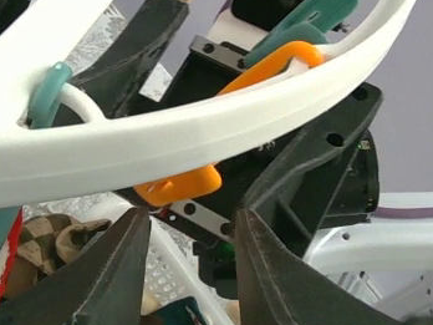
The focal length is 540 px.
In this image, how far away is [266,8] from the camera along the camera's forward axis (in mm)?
290

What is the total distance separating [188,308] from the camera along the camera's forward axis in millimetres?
587

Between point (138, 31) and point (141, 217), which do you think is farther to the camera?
point (138, 31)

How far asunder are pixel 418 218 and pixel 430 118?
43.3cm

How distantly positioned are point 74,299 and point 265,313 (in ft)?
0.10

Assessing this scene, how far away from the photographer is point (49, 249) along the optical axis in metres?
0.48

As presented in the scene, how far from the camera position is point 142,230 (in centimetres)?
12.7

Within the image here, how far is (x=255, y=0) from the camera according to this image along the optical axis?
0.951 ft

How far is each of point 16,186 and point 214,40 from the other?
209mm

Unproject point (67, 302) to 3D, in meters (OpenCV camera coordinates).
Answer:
(-0.023, 0.021, 0.081)

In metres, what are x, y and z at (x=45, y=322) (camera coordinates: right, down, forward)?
(-0.023, 0.021, 0.071)

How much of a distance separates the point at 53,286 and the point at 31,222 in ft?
1.42

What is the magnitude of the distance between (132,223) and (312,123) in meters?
0.12

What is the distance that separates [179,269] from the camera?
1.941 ft

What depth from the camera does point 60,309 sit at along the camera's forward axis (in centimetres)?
7.7

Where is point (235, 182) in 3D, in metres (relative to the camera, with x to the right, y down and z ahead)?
(0.009, 0.010, 0.261)

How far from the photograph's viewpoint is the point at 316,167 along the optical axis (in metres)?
0.24

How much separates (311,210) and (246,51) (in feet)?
0.31

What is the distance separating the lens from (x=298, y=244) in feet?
0.77
